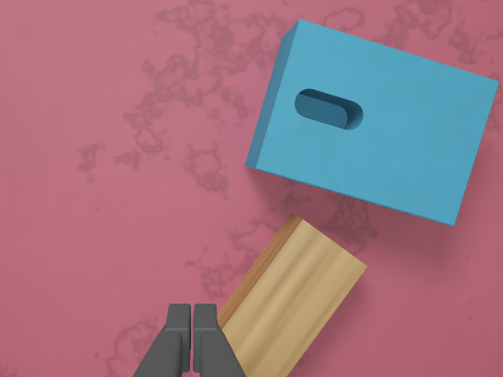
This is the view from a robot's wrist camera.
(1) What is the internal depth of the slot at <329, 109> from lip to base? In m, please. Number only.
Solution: 0.018
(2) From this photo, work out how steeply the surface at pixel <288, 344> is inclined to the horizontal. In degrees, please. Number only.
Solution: 0
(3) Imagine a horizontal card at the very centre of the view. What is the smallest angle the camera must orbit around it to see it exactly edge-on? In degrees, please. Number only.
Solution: 81
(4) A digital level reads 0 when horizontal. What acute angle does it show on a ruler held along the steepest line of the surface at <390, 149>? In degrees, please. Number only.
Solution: 0
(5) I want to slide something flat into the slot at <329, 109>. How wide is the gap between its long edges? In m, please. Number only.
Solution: 0.010
